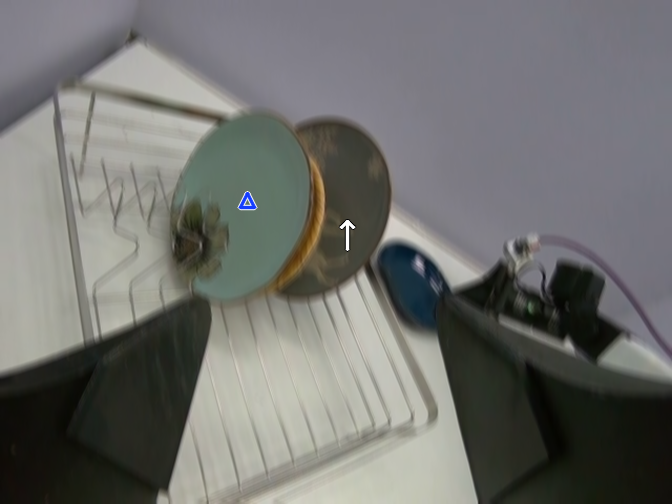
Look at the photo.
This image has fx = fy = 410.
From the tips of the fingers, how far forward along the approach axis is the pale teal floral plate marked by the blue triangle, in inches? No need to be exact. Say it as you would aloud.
nine inches
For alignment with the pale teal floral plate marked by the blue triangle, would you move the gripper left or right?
left
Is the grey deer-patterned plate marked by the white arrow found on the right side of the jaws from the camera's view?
yes
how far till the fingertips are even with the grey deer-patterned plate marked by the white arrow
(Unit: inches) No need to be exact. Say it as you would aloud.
nine inches
